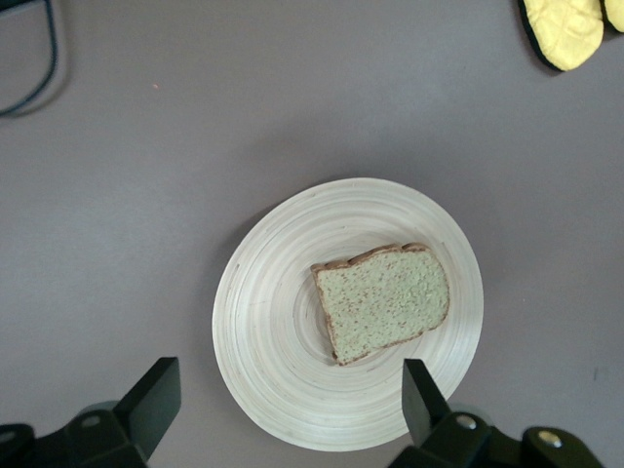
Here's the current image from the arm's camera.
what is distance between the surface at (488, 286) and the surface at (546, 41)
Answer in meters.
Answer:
The real-world distance between the surface at (488, 286) and the surface at (546, 41) is approximately 0.300 meters.
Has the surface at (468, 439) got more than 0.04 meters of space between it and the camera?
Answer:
Yes.
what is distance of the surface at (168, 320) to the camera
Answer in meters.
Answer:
From the viewpoint of this photo, the surface at (168, 320) is 0.403 meters away.
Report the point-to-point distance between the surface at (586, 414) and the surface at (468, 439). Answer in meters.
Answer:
The actual distance between the surface at (586, 414) and the surface at (468, 439) is close to 0.607 meters.
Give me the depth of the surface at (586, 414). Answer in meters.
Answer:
The range from the camera to the surface at (586, 414) is 0.545 meters.
